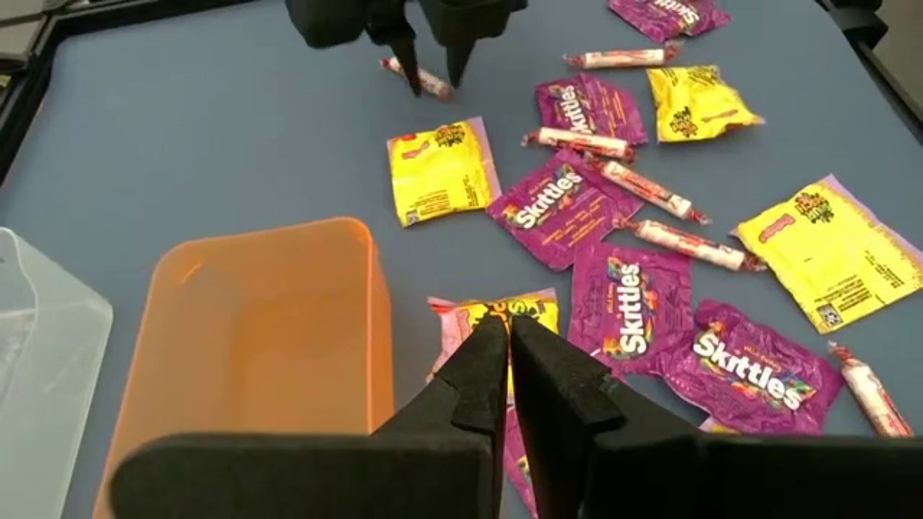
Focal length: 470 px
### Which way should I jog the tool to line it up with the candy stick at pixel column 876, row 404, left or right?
right

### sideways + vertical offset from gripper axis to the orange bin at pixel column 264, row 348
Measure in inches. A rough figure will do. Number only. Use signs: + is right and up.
(-6, -4)

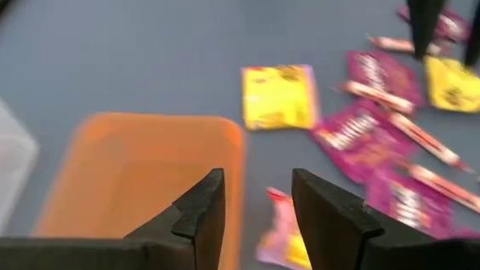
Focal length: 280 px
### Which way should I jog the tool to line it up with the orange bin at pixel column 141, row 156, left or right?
left

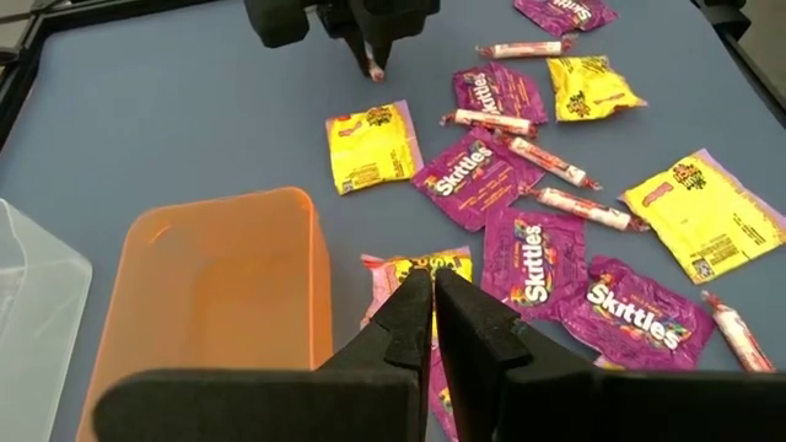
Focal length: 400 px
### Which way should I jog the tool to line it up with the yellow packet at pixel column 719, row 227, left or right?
right

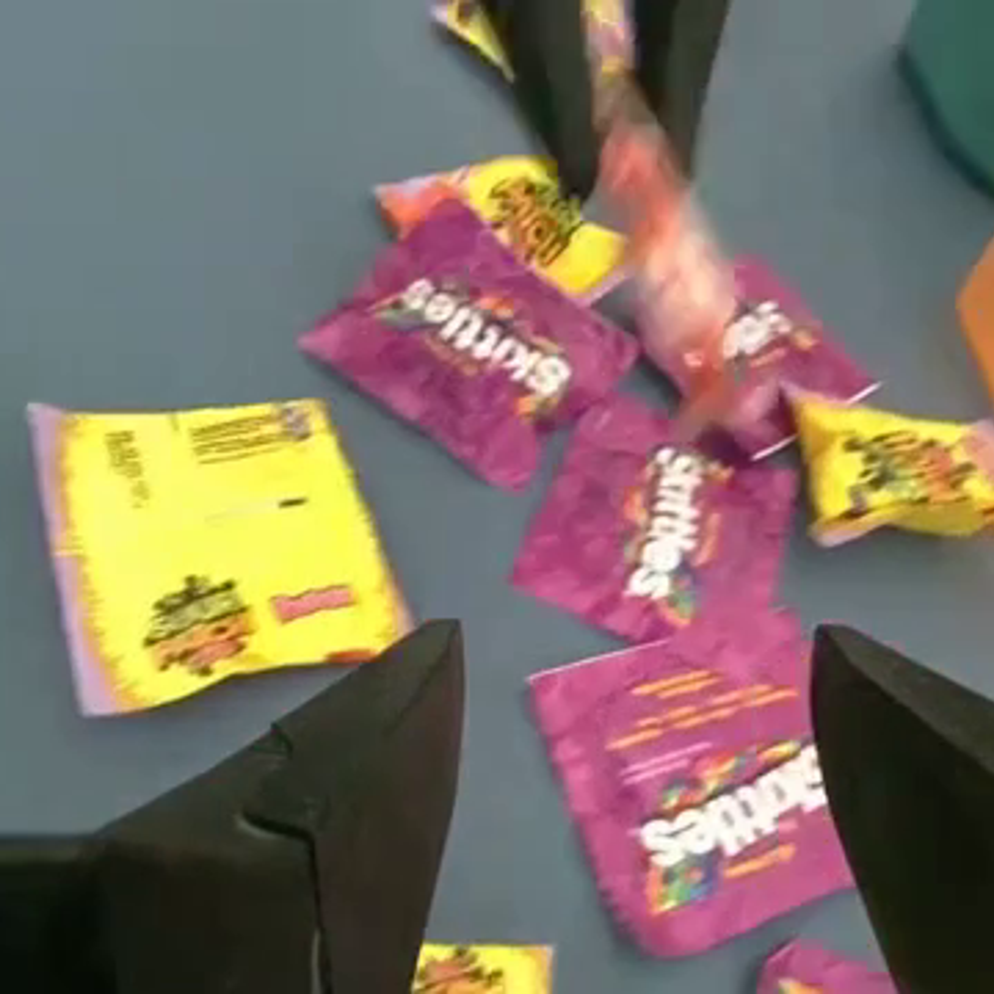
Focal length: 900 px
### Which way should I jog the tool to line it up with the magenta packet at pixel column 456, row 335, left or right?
left

